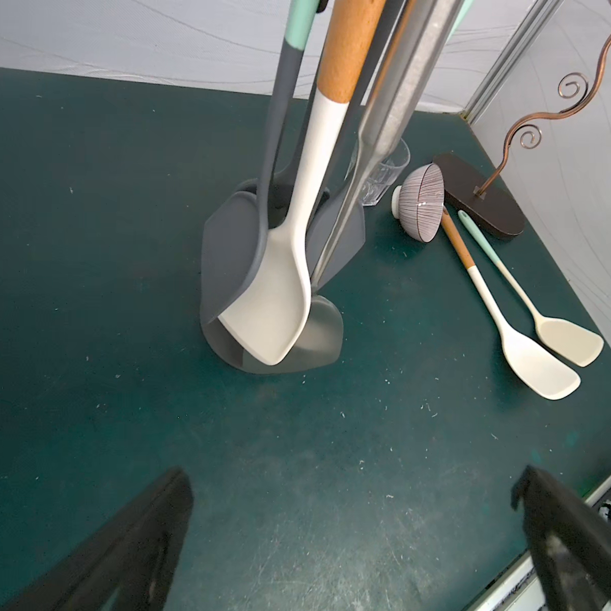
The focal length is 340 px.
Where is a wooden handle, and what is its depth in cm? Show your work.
Position in the image: (356, 28)
Endpoints: (326, 39), (367, 53)
Size in the image = √((367 - 326)² + (53 - 39)²) = 43 px
Physical size ≈ 1.8 cm
Depth = focal length · physical size / size in the image = 340 · 1.8 / 43 = 14.2 cm
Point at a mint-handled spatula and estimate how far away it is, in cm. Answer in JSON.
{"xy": [563, 336], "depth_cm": 54.8}
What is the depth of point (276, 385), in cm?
37.2
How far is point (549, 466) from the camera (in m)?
0.455
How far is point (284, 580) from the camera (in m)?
0.301
